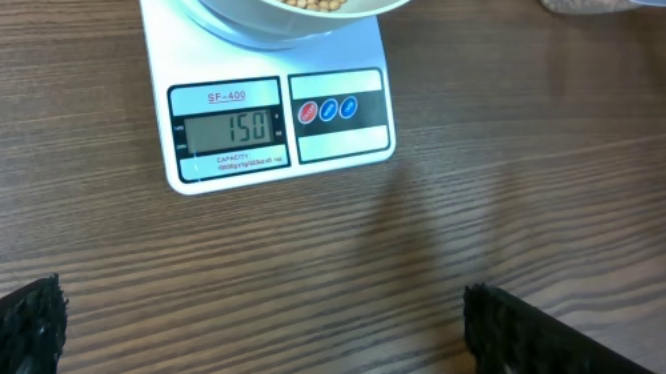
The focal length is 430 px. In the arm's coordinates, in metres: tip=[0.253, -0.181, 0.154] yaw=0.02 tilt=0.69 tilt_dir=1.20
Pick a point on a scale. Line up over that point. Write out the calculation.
Scale: pixel (276, 105)
Going straight down, the gripper lands at: (187, 256)
Gap right in the picture ≈ 0.047 m
Gap up in the picture ≈ 0.089 m
Picture right, in the arm's axes = (cos(yaw), sin(yaw)) = (cos(0.02), sin(0.02)) = (1.000, 0.020)
Picture up, in the arm's axes = (-sin(yaw), cos(yaw)) = (-0.020, 1.000)
Move = gap right * picture right + gap up * picture up = 0.047 * (1.000, 0.020) + 0.089 * (-0.020, 1.000) = (0.045, 0.090) m
Goal = tip + move = (0.253, -0.181) + (0.045, 0.090) = (0.298, -0.091) m
Length of the move = sqrt(0.045^2 + 0.090^2) = 0.101 m
Already lined up (within 0.02 m)? 0.101 >= 0.02, so no
